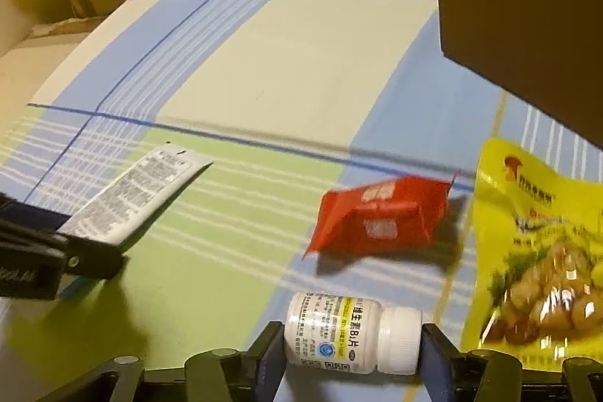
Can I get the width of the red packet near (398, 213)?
1.1 inches
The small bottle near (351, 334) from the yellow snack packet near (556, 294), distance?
3.2 inches
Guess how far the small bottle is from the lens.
5.3 inches
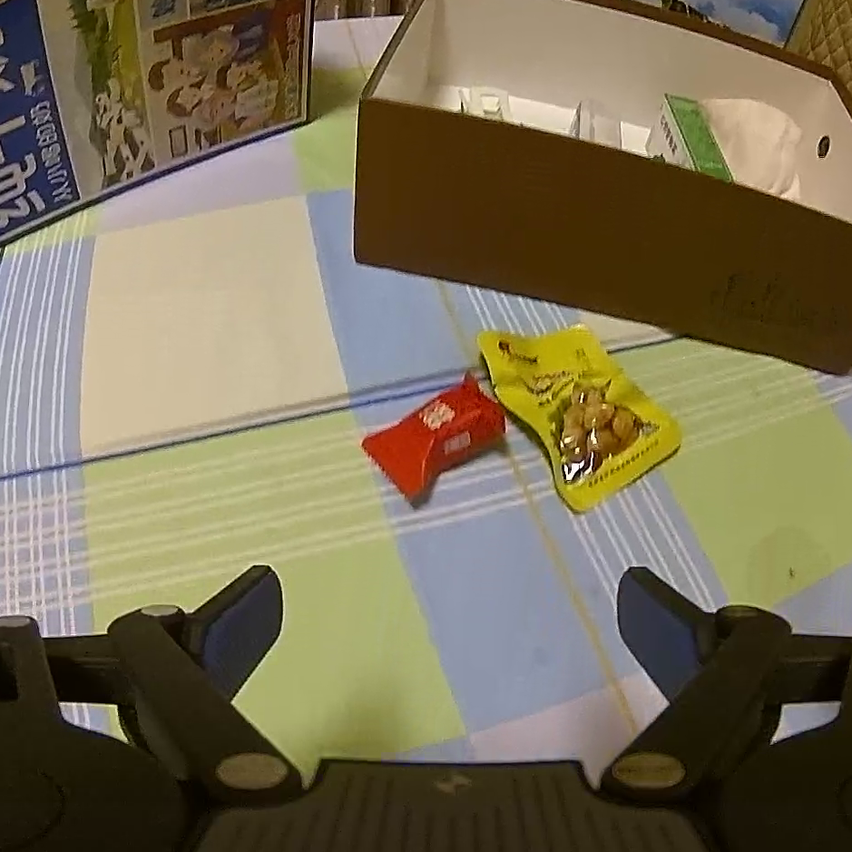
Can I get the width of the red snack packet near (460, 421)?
1.3 inches
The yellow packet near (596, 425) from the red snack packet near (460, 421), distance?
2.9 inches
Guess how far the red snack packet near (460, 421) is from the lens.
12.7 inches
